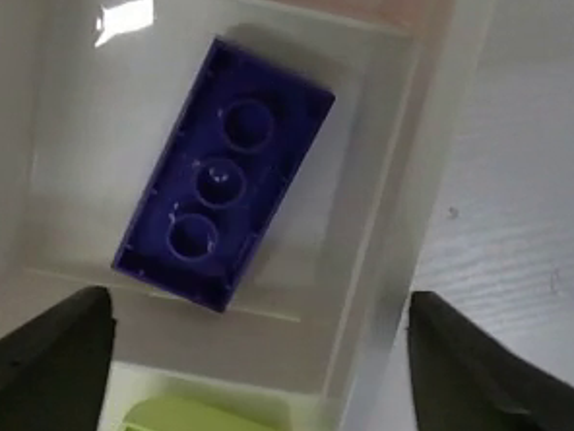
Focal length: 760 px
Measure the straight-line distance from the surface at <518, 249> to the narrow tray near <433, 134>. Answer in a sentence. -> distance from the surface at <518, 249> to the narrow tray near <433, 134> is roughly 8.6 cm
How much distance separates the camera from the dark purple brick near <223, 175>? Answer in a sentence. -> Seen from the camera, the dark purple brick near <223, 175> lies at a depth of 18.7 cm.
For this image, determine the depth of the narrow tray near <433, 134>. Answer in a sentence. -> The camera sees the narrow tray near <433, 134> at a depth of 14.1 cm.
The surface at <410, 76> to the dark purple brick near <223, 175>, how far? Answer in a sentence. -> Measured in 3D, the distance from the surface at <410, 76> to the dark purple brick near <223, 175> is 5.7 cm.
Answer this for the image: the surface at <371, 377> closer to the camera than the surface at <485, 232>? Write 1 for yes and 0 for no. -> 1
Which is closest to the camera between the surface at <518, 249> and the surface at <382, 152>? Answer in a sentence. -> Between the surface at <518, 249> and the surface at <382, 152>, the one that comes first in depth is the surface at <382, 152>.
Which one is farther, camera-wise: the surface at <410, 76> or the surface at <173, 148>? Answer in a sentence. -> Ranking the surface at <410, 76> and the surface at <173, 148> by depth, the farther comes out as the surface at <173, 148>.
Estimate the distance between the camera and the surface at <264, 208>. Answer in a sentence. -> The distance between the camera and the surface at <264, 208> comes out to 19.0 cm.
